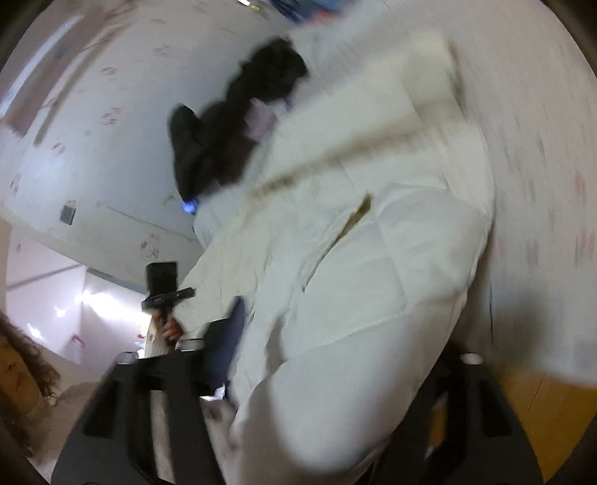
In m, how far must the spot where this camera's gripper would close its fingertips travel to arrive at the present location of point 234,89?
1.09

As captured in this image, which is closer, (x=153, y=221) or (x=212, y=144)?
(x=212, y=144)

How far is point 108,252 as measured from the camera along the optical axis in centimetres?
86.5

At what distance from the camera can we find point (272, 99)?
2.823 feet

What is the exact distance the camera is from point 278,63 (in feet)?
2.42

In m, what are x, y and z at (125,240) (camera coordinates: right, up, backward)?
(-0.855, 0.017, -0.910)

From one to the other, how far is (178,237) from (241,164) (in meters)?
0.55

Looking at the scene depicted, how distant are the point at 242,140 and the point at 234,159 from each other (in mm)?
76

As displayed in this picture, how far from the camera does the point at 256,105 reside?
0.75 meters

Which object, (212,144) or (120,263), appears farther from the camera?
(120,263)

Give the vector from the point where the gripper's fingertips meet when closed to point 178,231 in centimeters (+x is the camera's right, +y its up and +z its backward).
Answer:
(-59.4, 10.0, -91.3)

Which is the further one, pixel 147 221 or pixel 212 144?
pixel 147 221

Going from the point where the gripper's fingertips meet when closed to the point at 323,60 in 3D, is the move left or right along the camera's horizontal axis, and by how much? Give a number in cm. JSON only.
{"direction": "right", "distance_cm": 10.9}

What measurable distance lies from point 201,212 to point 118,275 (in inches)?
23.31

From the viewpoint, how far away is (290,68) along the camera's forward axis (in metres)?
0.76

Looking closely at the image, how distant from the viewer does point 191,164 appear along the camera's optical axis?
2.182 feet

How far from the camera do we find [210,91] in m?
1.00

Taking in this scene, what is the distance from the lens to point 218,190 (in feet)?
2.67

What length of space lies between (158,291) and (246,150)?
1.833 ft

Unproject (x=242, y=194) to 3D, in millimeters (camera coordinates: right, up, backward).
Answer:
(-180, 162, -725)

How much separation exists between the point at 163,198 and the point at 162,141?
30.3cm

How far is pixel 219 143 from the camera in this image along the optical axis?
66.9cm

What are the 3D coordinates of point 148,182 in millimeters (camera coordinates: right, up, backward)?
(-735, 301, -935)

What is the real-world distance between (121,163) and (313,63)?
1.02 metres
